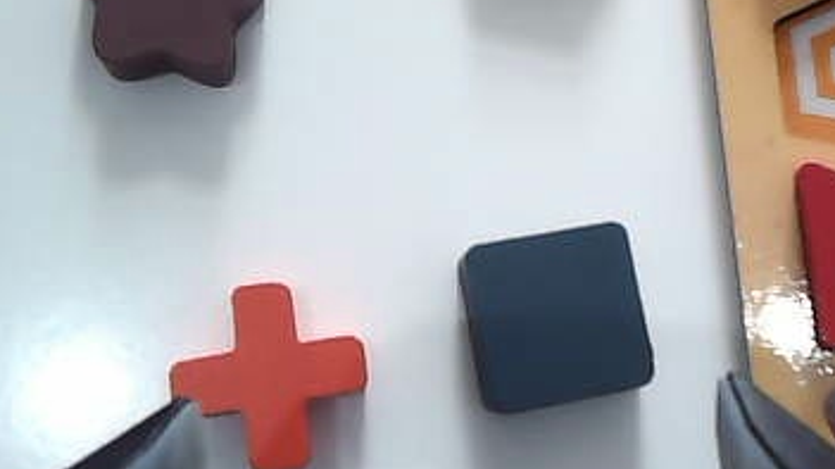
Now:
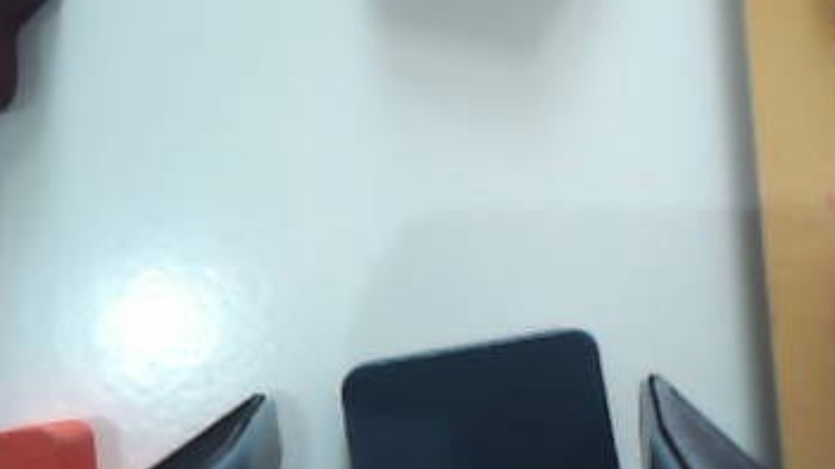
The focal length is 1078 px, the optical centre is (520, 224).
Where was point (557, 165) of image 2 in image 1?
[592, 122]
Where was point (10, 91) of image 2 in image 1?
[232, 73]
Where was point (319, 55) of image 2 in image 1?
[435, 50]
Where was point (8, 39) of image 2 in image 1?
[232, 39]
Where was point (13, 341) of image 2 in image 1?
[237, 237]
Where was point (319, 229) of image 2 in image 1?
[437, 164]
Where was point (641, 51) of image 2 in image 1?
[644, 49]
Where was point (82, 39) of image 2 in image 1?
[278, 38]
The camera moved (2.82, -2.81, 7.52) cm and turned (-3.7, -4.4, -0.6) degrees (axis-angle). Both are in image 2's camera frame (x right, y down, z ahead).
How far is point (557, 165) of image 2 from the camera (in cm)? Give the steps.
Same point in image 1: (592, 122)
Lens distortion: small
Without the rotation = (592, 122) rotated by (3.7, 4.4, 0.6) degrees = (678, 51)
Parallax in x = 678 - 557 = 121 px
Pixels from centre = 678 - 520 = 158 px
Depth = (focal length * move right - pixels from centre * move ahead) / parallax = (1078 * 2.82 - 158 * 7.52) / 121 = (3039.96 - 1188.16) / 121 = 1851.8 / 121 = 15.3 cm
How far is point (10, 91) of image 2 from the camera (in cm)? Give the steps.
Same point in image 1: (232, 73)
Lens distortion: small
Without the rotation = (232, 73) rotated by (3.7, 4.4, 0.6) degrees = (318, 2)
Parallax in x = 318 - 10 = 308 px
Pixels from centre = 318 - 520 = -202 px
Depth = (focal length * move right - pixels from centre * move ahead) / parallax = (1078 * 2.82 - (-202) * 7.52) / 308 = (3039.96 - (-1519.04)) / 308 = 4559 / 308 = 14.8 cm
